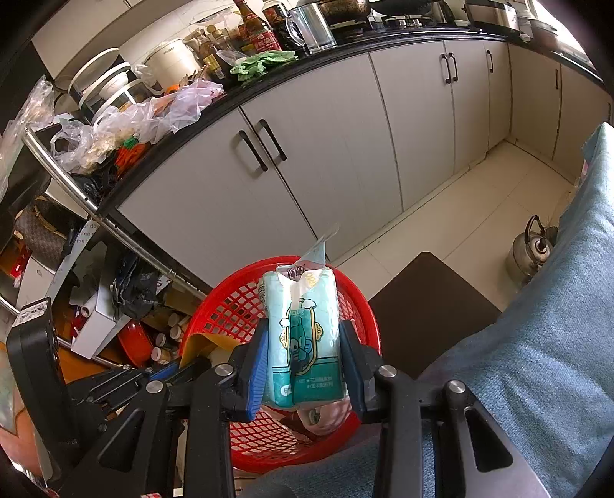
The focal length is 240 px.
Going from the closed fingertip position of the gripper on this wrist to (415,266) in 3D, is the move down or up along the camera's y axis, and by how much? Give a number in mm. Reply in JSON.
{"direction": "up", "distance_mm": 33}

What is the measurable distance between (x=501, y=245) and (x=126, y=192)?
4.229 feet

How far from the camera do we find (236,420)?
0.064 m

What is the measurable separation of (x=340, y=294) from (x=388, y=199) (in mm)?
759

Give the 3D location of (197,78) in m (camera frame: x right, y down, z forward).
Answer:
(-0.242, -0.426, 0.371)

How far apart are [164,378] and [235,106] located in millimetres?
525

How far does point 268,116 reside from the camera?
0.474m

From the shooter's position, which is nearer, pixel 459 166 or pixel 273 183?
pixel 273 183

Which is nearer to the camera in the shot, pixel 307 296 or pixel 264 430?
pixel 307 296

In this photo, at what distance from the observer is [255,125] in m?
0.476

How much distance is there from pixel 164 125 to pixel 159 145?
0.049m

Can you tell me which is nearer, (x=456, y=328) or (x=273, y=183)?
(x=456, y=328)

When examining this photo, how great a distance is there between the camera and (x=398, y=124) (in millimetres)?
625

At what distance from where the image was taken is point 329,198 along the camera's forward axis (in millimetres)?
722

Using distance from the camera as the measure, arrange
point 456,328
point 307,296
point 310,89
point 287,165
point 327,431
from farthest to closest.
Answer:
point 287,165 > point 310,89 > point 456,328 > point 327,431 > point 307,296

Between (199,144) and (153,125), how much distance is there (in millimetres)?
126

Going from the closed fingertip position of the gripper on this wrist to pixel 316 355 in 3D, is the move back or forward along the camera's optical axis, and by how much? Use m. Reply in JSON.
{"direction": "back", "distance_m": 0.028}

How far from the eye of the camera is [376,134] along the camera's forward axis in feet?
2.042

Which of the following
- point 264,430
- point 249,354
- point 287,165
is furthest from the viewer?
point 287,165

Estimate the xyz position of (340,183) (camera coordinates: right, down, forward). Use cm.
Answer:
(12.0, -25.5, 70.1)

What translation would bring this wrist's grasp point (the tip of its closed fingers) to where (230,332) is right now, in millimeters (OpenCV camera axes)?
(-91, 49, 145)

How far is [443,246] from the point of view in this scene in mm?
842

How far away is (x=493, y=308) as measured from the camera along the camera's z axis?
0.260 metres

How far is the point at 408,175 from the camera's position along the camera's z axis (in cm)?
80.0

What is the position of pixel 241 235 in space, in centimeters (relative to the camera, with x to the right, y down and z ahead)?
(-18.1, -8.4, 67.1)

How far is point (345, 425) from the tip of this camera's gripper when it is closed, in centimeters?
8.1

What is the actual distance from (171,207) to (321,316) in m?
0.553
